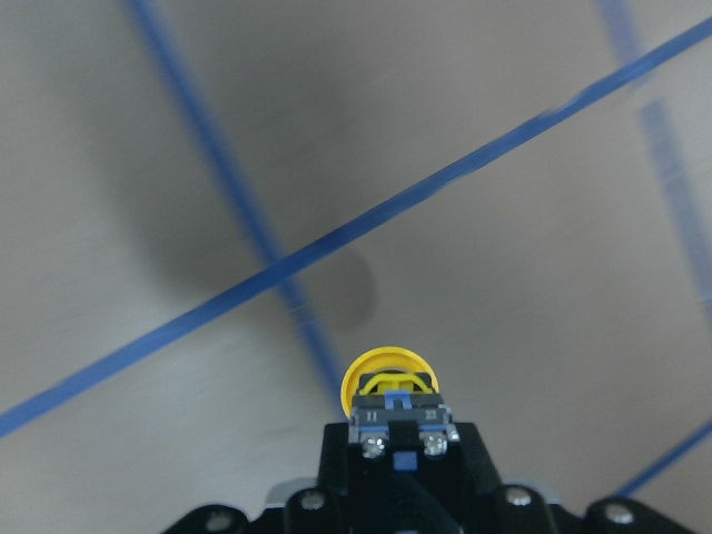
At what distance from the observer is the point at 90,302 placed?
0.249 meters

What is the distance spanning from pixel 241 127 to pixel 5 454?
19.4cm

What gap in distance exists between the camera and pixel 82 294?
0.247 meters

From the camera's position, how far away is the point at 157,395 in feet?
0.852

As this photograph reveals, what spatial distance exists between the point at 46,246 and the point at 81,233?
0.67 inches

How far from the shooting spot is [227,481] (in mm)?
271

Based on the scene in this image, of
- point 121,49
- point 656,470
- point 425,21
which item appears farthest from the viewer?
point 656,470

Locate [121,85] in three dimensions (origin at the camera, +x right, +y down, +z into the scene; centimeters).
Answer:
(-11.2, -8.3, 23.9)

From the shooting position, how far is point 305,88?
0.837 feet

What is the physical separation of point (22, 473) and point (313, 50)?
0.249 meters

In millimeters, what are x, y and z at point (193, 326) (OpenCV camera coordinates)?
(-86, 30, 259)

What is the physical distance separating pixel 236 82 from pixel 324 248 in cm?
9.0

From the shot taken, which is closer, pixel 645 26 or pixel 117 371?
pixel 117 371

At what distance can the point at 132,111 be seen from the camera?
242 mm

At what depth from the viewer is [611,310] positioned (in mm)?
303

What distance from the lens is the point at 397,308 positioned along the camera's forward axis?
0.912ft

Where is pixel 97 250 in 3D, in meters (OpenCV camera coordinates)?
(-0.127, -0.007, 0.246)

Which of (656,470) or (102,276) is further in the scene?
(656,470)

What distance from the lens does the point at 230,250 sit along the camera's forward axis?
0.847 ft

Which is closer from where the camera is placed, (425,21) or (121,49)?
(121,49)

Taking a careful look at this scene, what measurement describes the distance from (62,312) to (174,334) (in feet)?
0.169

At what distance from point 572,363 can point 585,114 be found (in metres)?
0.141

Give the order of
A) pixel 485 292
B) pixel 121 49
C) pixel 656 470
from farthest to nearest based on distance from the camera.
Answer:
pixel 656 470
pixel 485 292
pixel 121 49
